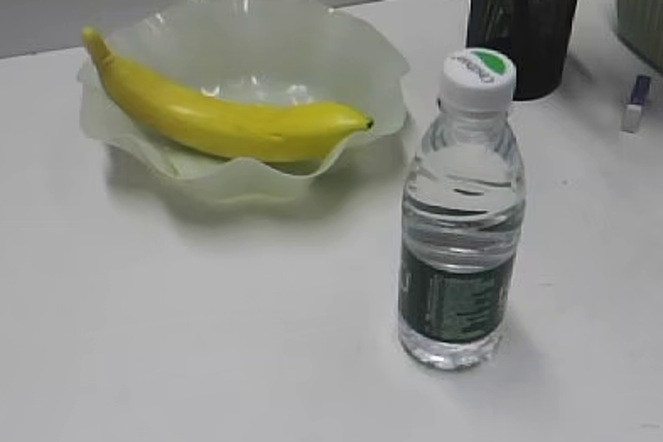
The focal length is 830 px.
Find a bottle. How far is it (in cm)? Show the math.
Pixel: (458, 226)
Edge pixels: (401, 206), (523, 212)
Apparent size = sqrt((523 - 401)^2 + (212 - 206)^2) = 122 px
True size ≈ 5.7 cm
Distance from the camera = focal length * true size / apparent size = 830 * 5.7 / 122 = 38.8 cm
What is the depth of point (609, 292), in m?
0.497
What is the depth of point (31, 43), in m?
0.652
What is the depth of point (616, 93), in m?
0.645
